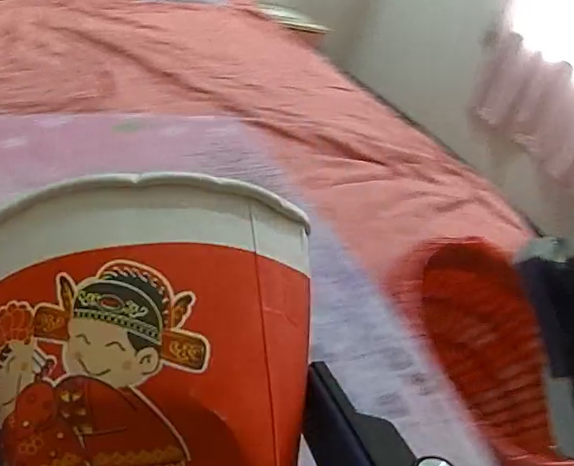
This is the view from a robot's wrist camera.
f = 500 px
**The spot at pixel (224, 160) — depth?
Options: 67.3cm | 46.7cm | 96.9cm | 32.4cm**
46.7cm

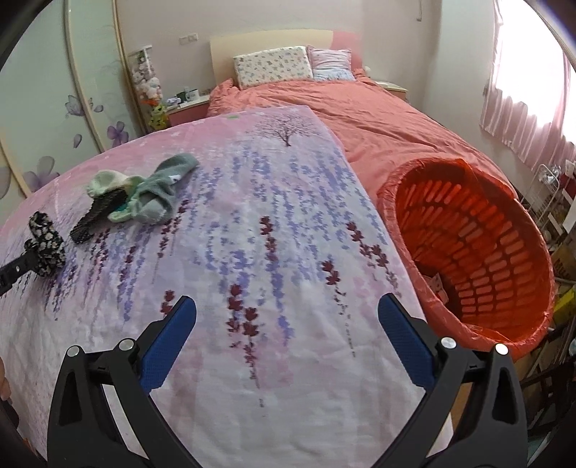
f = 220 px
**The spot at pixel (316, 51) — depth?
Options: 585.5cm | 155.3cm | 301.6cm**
155.3cm

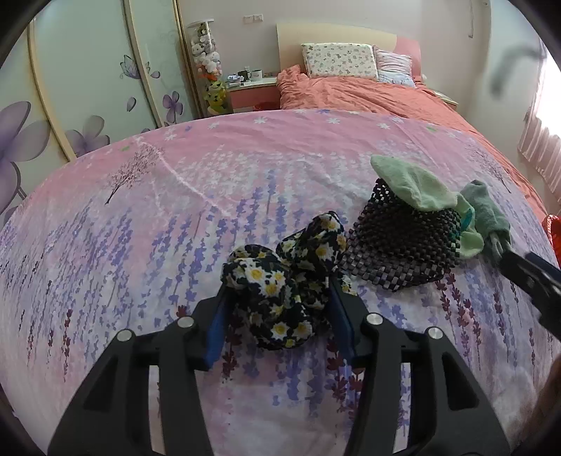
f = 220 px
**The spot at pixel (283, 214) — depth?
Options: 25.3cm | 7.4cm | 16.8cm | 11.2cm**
16.8cm

